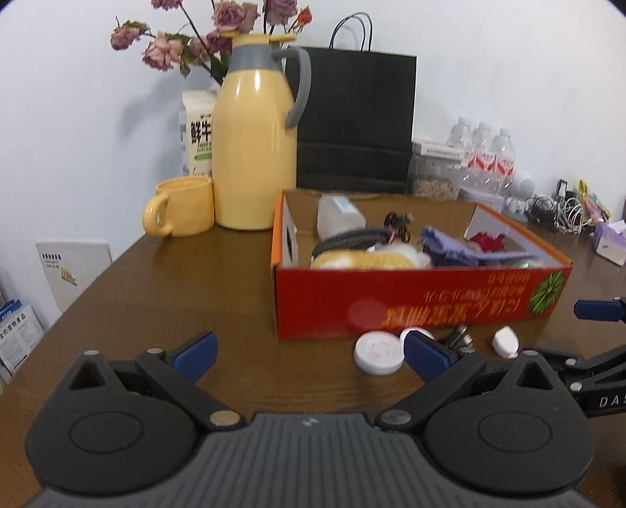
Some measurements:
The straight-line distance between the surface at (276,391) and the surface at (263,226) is 29.8 centimeters.
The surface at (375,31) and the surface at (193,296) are 65.5 centimeters apart.
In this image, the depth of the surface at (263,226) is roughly 44.5 centimeters.
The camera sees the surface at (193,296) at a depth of 28.7 centimeters.
